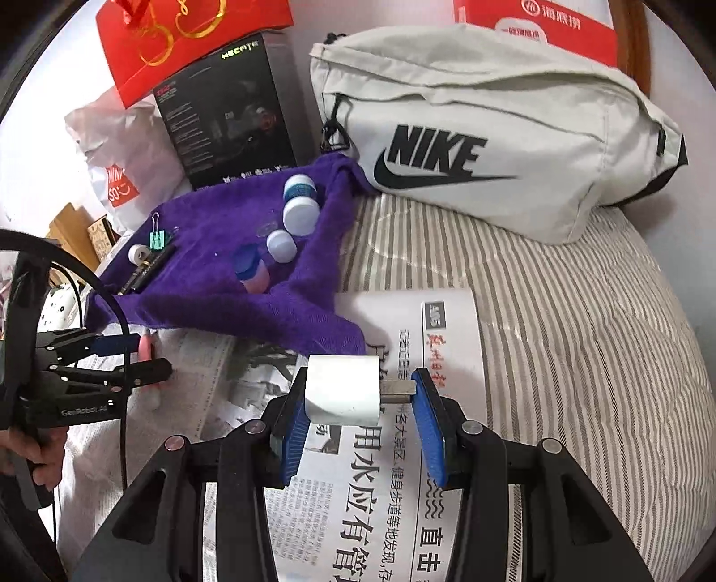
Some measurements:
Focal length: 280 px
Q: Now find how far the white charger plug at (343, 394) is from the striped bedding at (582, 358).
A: They're about 16.4 cm apart.
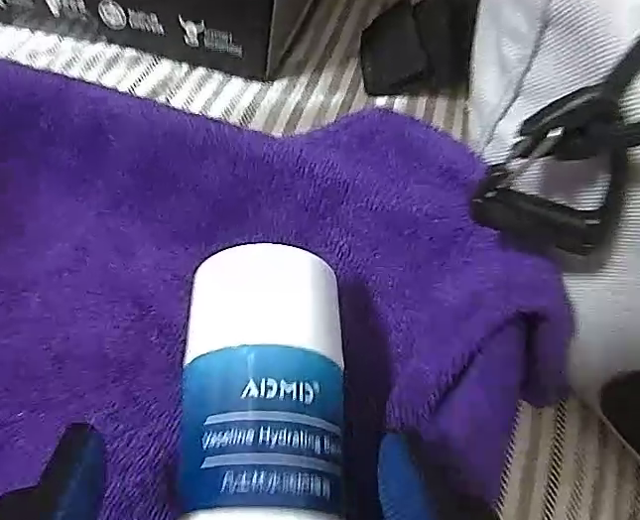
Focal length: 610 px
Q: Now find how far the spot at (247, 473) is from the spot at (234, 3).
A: They're about 16.6 cm apart.
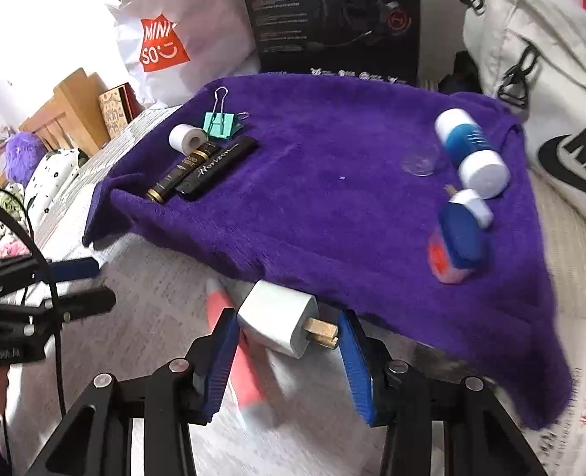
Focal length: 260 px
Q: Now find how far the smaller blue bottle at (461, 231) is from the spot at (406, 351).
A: They're about 6.6 cm apart.
